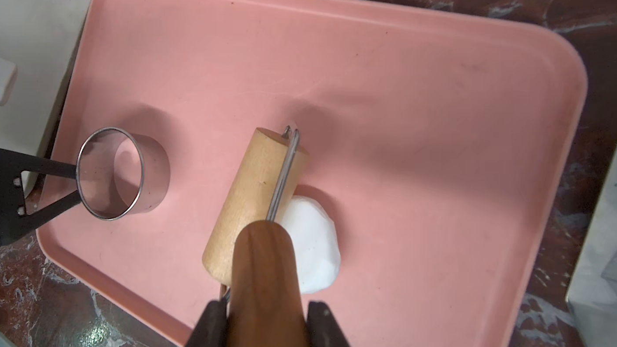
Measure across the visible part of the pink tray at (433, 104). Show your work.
Physical size ≈ 38.1 cm
Edges: (63, 113), (541, 235)
Size in pixels = √((541 − 63)² + (235 − 113)²) = 493 px
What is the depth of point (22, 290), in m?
0.316
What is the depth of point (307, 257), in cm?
19.6
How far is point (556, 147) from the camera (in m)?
0.166
